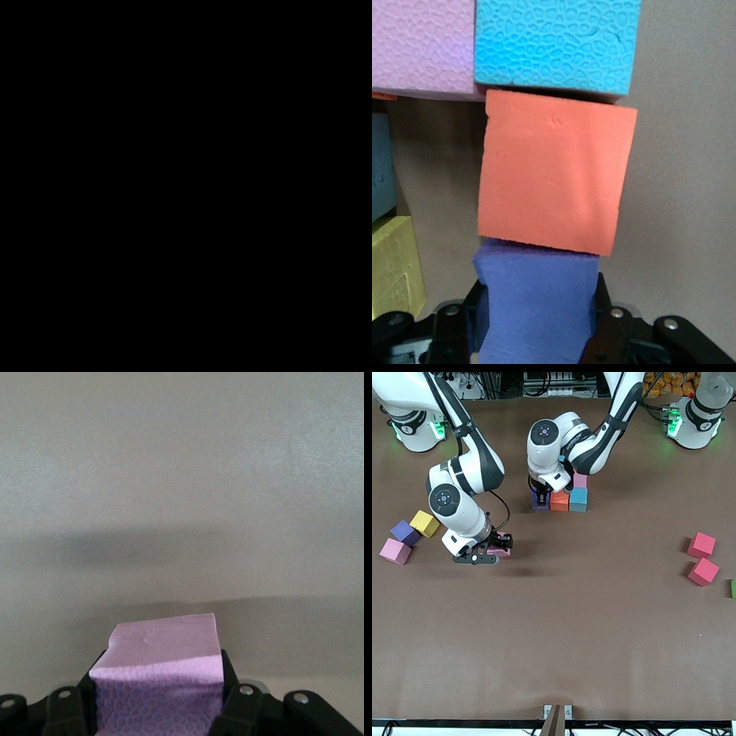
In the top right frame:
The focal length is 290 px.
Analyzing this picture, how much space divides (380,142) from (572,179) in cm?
11.9

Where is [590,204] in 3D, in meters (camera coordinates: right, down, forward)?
(0.014, 0.009, 0.118)

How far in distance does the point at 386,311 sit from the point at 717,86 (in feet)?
0.694

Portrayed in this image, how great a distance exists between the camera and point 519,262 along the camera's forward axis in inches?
5.16

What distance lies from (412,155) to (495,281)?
98 millimetres

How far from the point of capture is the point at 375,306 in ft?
0.466

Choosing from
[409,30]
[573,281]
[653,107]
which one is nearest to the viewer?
[409,30]

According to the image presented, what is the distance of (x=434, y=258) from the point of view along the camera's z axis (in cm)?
19.6

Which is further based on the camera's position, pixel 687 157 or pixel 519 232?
pixel 687 157

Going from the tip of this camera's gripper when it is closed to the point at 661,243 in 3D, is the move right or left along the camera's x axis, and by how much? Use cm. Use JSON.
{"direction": "right", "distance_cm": 7.3}

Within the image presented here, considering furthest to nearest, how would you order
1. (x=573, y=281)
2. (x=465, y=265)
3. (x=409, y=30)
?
(x=465, y=265) > (x=573, y=281) > (x=409, y=30)

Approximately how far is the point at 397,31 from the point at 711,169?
166 millimetres

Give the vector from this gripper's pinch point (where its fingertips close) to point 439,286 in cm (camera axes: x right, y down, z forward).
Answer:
(-7.2, 0.8, 3.7)

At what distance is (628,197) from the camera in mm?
175

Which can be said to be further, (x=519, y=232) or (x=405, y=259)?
(x=405, y=259)

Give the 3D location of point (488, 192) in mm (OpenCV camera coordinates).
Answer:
(-27, 4, 121)

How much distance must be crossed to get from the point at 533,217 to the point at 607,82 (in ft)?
0.195

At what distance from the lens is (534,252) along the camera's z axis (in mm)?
132

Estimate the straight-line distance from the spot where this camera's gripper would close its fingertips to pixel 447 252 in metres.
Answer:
0.073

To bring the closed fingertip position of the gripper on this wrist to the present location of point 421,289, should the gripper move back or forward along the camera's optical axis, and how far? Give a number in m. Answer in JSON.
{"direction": "forward", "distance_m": 0.032}

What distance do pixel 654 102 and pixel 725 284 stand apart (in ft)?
0.400

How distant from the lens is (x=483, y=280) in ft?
0.445

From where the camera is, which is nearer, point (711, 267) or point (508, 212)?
point (508, 212)

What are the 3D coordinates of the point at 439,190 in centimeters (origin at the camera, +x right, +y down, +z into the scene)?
(-7.1, 0.5, 18.5)

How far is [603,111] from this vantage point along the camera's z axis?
0.109 meters

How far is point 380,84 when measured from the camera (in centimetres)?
11.4

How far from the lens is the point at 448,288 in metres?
0.200
